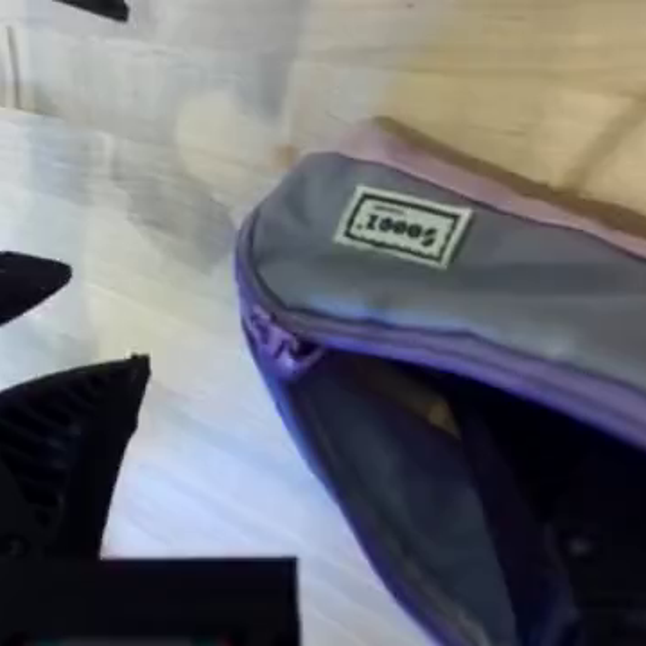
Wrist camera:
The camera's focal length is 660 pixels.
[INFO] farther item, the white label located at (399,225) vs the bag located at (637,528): white label
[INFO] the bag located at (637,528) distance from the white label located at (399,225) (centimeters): 11.5
